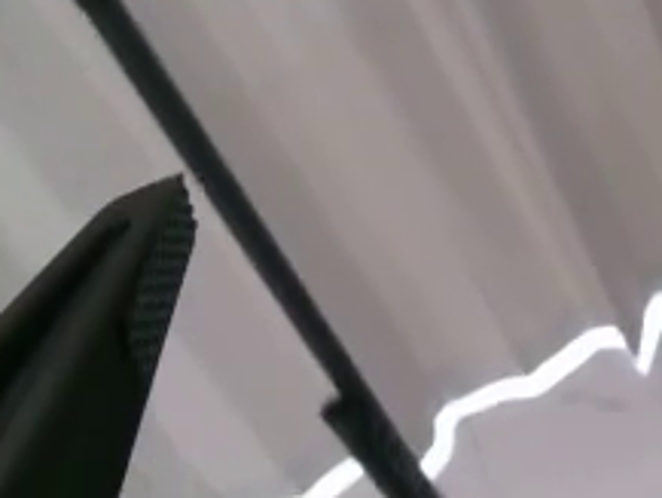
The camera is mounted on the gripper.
* **estimated depth of the spot at (633, 450):** 1.5 metres
* **estimated depth of the spot at (382, 187):** 1.5 metres
* **estimated depth of the spot at (456, 319):** 1.7 metres
